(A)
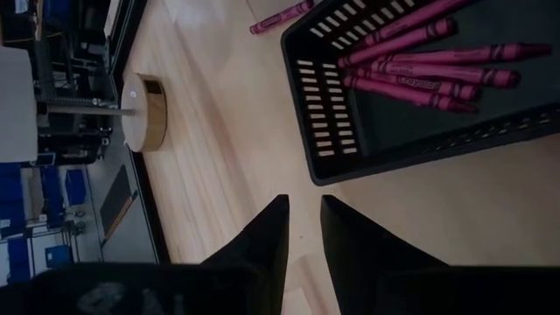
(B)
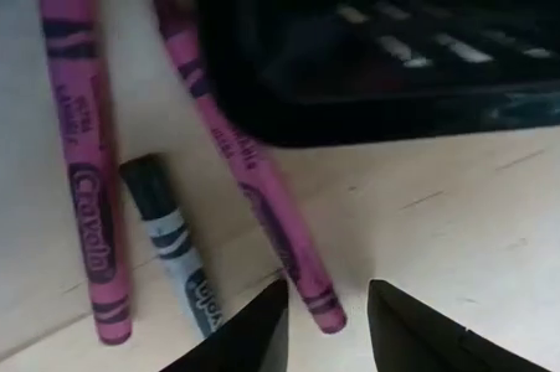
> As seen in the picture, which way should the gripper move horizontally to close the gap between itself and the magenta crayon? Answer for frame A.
right
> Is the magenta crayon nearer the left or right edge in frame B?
left
